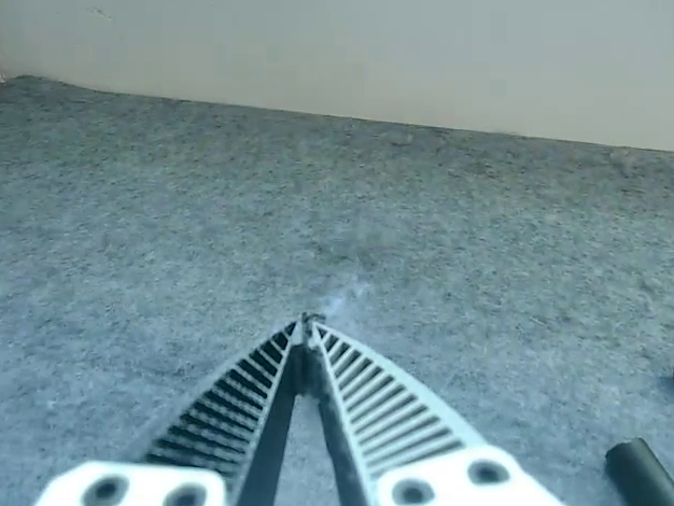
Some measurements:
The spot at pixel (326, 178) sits 0.381 m from the camera.
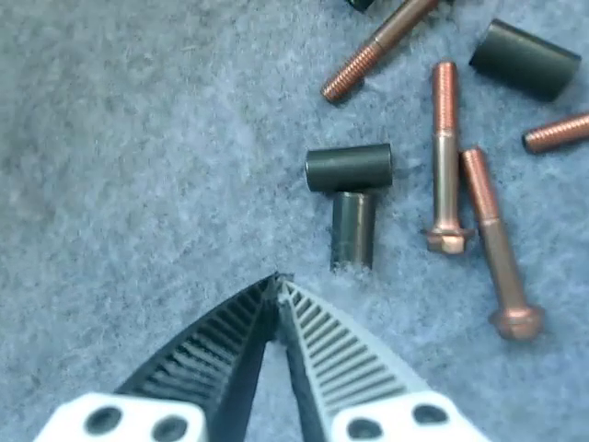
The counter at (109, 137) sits 0.208 m from the camera.
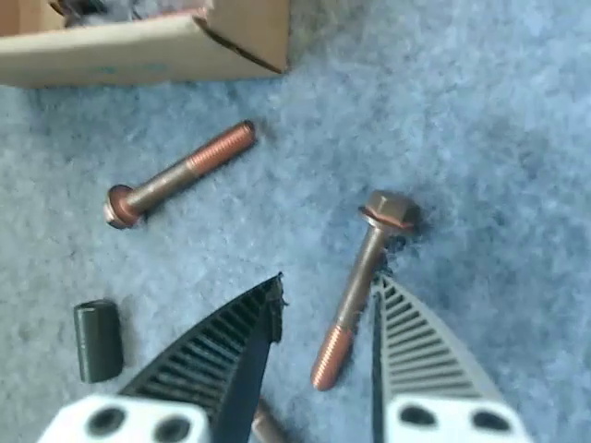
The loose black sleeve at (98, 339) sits 0.187 m from the camera.
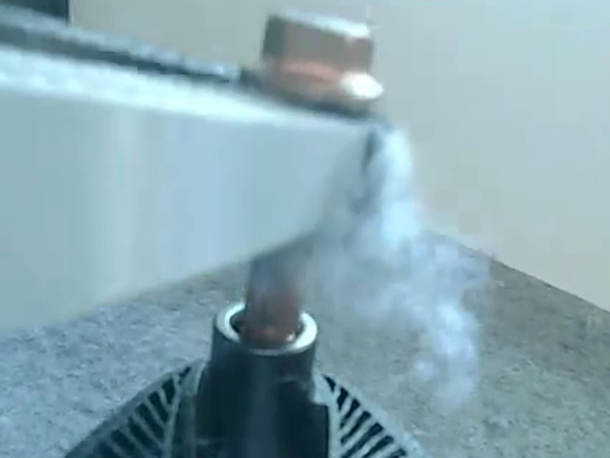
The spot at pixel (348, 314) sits 0.402 m from the camera.
